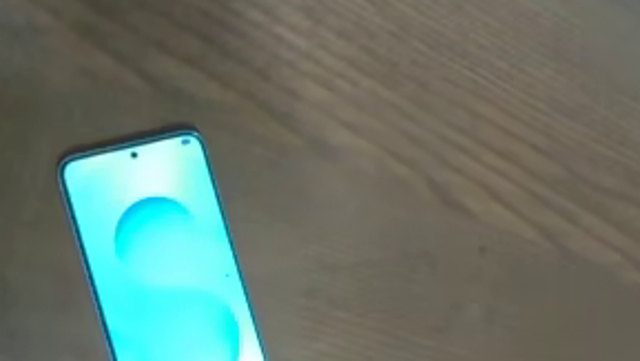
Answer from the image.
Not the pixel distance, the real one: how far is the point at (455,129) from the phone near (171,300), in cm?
20.4cm

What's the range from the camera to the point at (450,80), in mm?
441mm

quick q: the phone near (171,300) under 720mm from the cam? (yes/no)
Yes

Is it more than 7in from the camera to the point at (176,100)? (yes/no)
Yes

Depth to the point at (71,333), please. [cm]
31.1cm

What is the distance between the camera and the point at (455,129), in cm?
43.7cm

